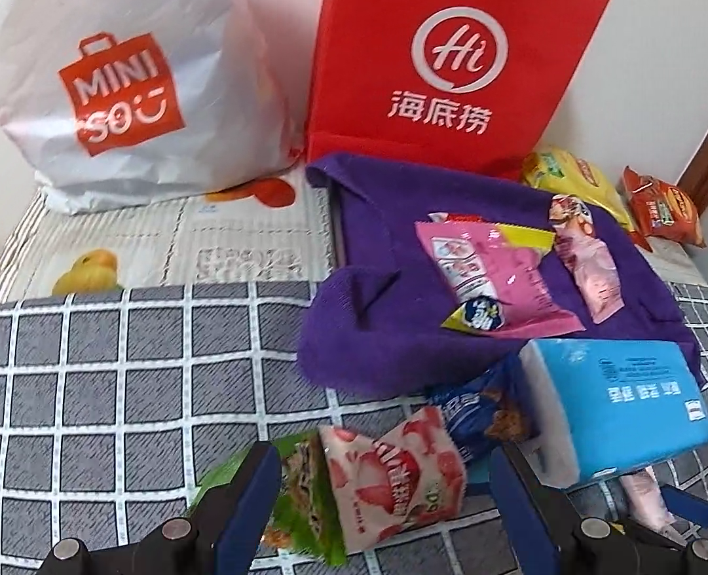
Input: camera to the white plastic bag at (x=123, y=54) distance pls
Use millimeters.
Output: Roughly 214 mm.
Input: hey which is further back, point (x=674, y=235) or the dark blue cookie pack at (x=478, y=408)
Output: It's point (x=674, y=235).
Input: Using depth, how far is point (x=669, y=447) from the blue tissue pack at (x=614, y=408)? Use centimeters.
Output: roughly 5.4 cm
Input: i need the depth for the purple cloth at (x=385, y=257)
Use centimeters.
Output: Estimated at 30.8 cm.
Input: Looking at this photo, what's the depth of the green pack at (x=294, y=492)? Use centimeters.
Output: 15.5 cm.
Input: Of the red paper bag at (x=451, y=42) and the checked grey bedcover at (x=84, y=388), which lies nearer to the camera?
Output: the checked grey bedcover
